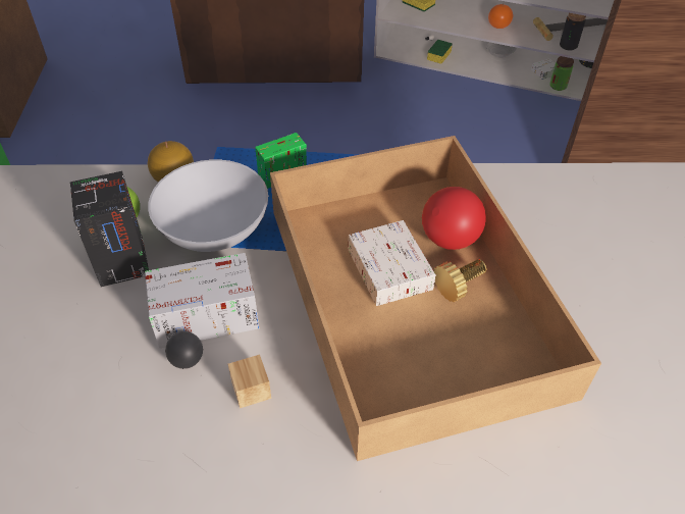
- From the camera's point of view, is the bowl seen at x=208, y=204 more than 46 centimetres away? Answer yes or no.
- yes
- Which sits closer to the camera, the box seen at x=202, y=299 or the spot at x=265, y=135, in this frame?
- the box seen at x=202, y=299
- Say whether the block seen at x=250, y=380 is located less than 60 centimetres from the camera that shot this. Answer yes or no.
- no
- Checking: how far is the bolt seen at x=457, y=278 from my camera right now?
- 83.1 centimetres
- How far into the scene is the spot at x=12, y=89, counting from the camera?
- 232.5 centimetres
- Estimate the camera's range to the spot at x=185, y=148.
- 97.8 centimetres
